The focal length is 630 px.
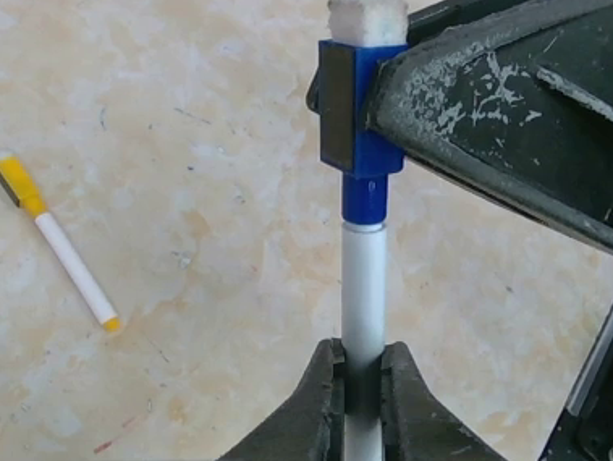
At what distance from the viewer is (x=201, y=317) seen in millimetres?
369

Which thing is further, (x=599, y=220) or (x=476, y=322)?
(x=476, y=322)

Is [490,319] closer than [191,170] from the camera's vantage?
No

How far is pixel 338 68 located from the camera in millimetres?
108

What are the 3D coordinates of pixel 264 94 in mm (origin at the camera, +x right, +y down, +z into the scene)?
(-28, -94, 454)

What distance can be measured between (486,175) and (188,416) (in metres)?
0.269

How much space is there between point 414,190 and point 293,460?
1.337ft

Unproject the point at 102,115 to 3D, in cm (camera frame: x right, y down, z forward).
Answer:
(-12.2, -6.8, 39.9)

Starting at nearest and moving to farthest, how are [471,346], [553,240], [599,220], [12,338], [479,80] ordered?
[479,80] → [599,220] → [12,338] → [471,346] → [553,240]

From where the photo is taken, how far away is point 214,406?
0.350 metres

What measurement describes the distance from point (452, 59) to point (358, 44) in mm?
16

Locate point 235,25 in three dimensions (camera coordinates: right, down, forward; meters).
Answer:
(-0.050, -0.146, 0.469)

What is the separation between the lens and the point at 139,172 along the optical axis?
39.2 cm

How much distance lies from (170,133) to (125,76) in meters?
0.046

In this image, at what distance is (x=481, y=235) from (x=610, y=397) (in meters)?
0.158

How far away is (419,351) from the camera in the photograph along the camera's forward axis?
16.39 inches

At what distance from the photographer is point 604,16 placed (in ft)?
0.398

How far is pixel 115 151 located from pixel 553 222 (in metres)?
0.314

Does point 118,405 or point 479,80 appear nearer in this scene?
point 479,80

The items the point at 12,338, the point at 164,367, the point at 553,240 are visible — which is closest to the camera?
the point at 12,338

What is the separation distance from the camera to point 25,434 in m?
0.310

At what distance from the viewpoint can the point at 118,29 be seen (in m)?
0.429

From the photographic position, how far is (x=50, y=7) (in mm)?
416
